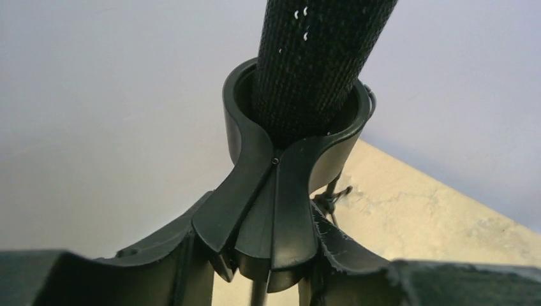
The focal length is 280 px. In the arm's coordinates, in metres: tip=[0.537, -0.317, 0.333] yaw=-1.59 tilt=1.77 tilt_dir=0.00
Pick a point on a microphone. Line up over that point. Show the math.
Microphone: at (320, 35)
Where the gripper would land: (259, 200)
Offset right in the image ≈ 0.014 m
Offset up in the image ≈ -0.016 m (measured in the arm's xy plane; from this camera angle, the point appears above the landing spot)
Image right, in the arm's axes = (cos(yaw), sin(yaw)) = (cos(-1.59), sin(-1.59)) = (-0.019, -1.000)
Image up, in the arm's axes = (-sin(yaw), cos(yaw)) = (1.000, -0.019)
Move = offset right × image right + offset up × image up = 0.014 × (-0.019, -1.000) + (-0.016) × (1.000, -0.019) = (-0.016, -0.014) m
Target = tip + move = (0.537, -0.317) + (-0.016, -0.014) = (0.521, -0.331) m
Length of the move = √((-0.016)² + (-0.014)²) = 0.021 m
Lined up before the move (within 0.02 m)? 0.021 ≥ 0.02, so no
